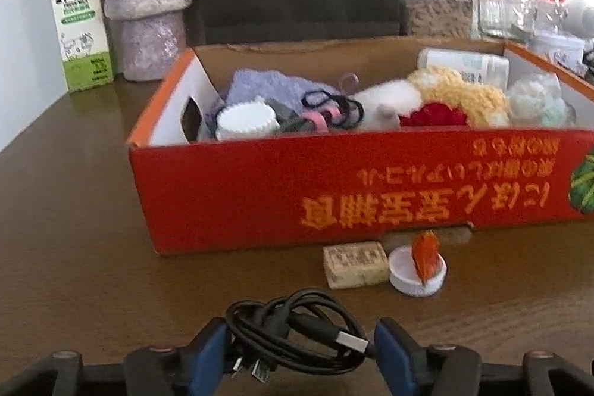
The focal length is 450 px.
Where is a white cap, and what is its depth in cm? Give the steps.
Location: (247, 119)
Edge pixels: (217, 124), (275, 117)
Size in pixels = sqrt((275 - 217)^2 + (124 - 117)^2) = 58 px
Actual size: about 3.7 cm
Distance = focal length * actual size / size in pixels = 450 * 3.7 / 58 = 28.7 cm
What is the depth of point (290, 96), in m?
0.34
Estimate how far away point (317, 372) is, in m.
0.14
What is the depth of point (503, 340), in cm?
19.1
